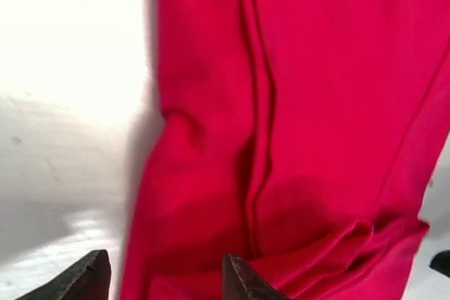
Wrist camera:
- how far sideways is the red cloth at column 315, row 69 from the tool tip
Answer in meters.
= right: 0.066
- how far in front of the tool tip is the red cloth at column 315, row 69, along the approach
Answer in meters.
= 0.089
